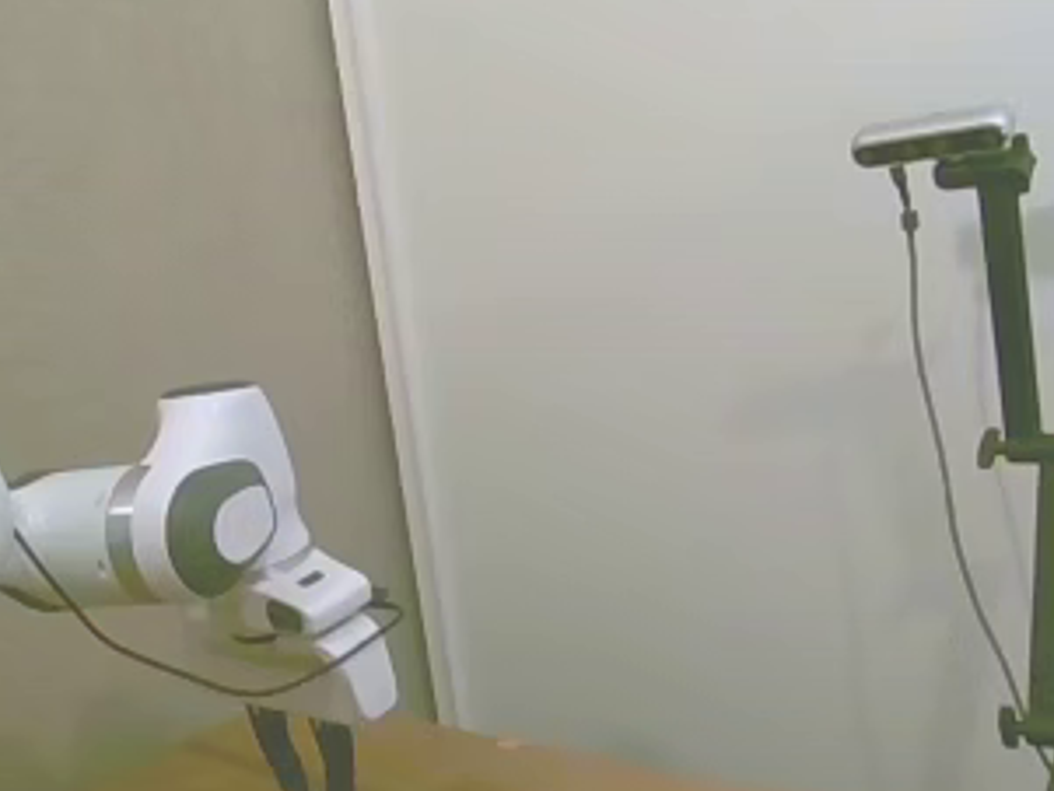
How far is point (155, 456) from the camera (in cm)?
91.2
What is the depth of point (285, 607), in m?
0.96
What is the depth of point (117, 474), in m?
0.91
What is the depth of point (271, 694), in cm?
104.5
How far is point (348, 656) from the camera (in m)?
0.97
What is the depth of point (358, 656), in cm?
97.4
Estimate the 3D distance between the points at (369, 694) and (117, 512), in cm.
22.1
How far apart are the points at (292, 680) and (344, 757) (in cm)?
8.1
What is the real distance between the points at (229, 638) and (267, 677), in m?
0.05
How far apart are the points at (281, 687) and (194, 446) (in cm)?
21.3
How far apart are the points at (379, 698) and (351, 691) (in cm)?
2.4
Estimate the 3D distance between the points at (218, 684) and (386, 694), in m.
0.17
